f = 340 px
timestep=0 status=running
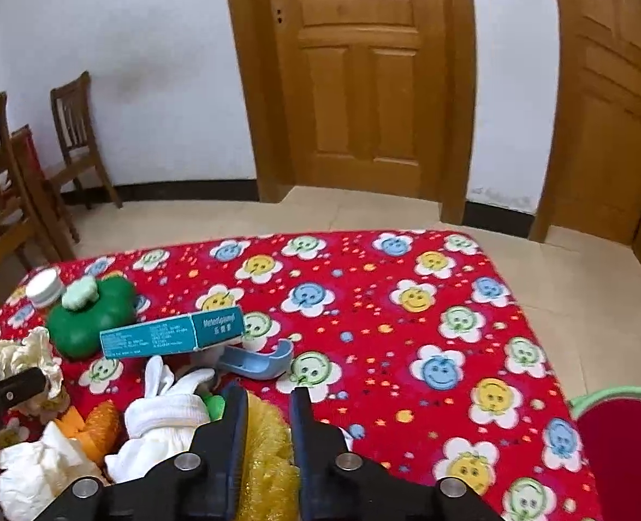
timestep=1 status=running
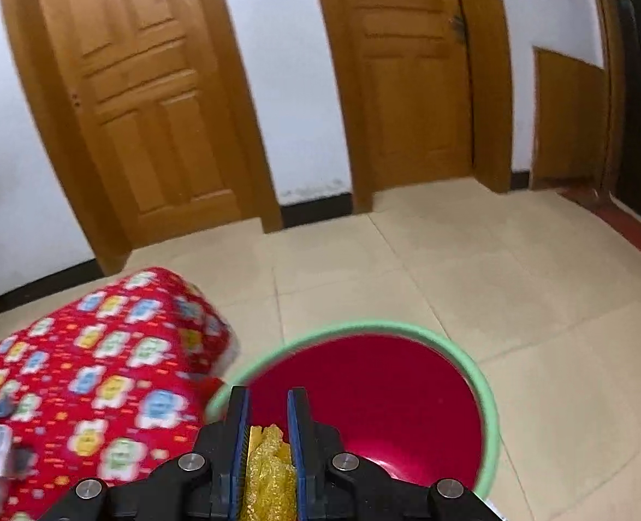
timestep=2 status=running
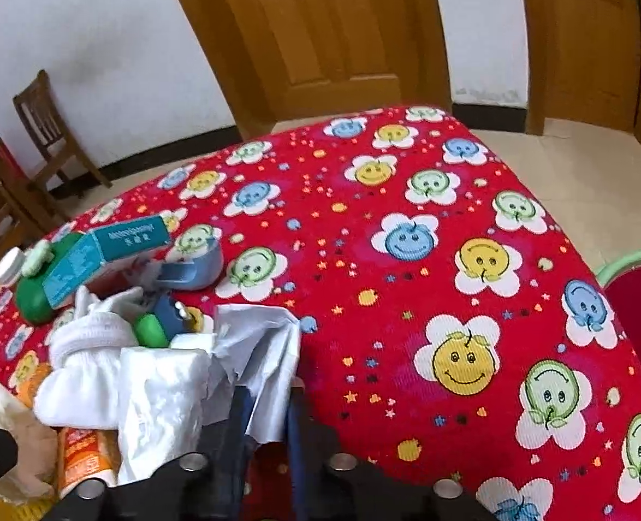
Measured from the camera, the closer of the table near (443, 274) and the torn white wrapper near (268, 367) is the torn white wrapper.
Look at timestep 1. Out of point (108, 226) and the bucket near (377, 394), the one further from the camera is point (108, 226).
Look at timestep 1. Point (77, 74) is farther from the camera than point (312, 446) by one hundred seven centimetres.
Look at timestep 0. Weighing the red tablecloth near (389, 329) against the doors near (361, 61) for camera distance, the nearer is the red tablecloth.
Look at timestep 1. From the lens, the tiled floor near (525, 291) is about one hundred nine centimetres away.
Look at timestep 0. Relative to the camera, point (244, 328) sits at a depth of twenty centimetres.
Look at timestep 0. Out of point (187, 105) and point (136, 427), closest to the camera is point (136, 427).
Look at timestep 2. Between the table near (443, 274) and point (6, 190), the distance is one hundred forty-seven centimetres.
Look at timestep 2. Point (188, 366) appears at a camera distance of eleven centimetres.
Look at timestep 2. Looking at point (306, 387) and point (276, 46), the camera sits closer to point (306, 387).
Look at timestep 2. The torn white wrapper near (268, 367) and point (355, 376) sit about four centimetres from each other.
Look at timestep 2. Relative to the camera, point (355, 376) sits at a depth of thirteen centimetres.
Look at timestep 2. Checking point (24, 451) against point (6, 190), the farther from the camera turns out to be point (6, 190).
